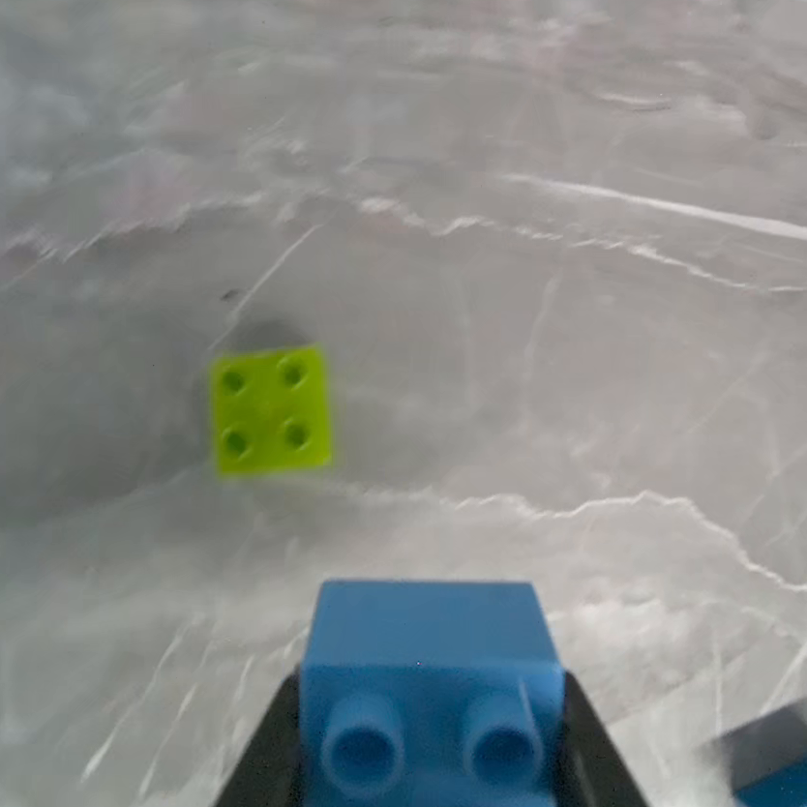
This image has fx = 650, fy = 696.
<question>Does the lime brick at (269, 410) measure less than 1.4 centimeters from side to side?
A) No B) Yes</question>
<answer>A)</answer>
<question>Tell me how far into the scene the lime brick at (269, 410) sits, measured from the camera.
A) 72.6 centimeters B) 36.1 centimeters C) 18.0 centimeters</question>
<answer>C)</answer>
